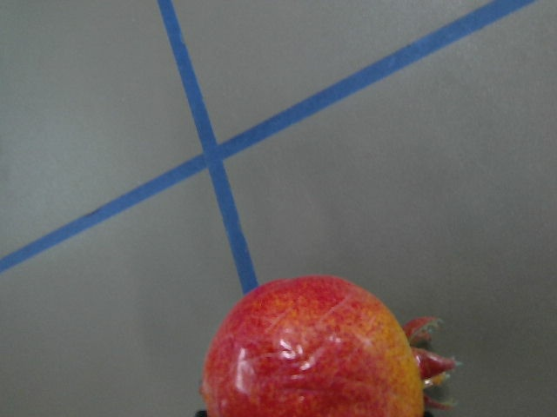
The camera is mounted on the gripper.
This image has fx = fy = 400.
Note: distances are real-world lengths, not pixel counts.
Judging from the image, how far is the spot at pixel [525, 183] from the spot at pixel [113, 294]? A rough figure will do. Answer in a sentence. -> The spot at pixel [525, 183] and the spot at pixel [113, 294] are 23cm apart.
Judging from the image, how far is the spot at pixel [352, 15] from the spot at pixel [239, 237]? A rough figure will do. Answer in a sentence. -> The spot at pixel [352, 15] and the spot at pixel [239, 237] are 13cm apart.
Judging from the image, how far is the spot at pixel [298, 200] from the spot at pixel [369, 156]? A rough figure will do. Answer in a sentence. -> The spot at pixel [298, 200] and the spot at pixel [369, 156] are 4cm apart.
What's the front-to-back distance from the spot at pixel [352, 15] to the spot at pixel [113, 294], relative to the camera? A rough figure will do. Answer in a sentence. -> From the viewpoint, the spot at pixel [113, 294] is farther than the spot at pixel [352, 15] by approximately 3cm.
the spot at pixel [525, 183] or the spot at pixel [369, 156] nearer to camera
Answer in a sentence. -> Between the spot at pixel [525, 183] and the spot at pixel [369, 156], the one closer to the camera is the spot at pixel [525, 183].
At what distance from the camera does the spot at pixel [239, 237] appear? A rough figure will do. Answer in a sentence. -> The camera depth at the spot at pixel [239, 237] is 22cm.
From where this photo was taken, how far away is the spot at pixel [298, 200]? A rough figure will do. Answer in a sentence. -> The spot at pixel [298, 200] sits 21cm from the camera.
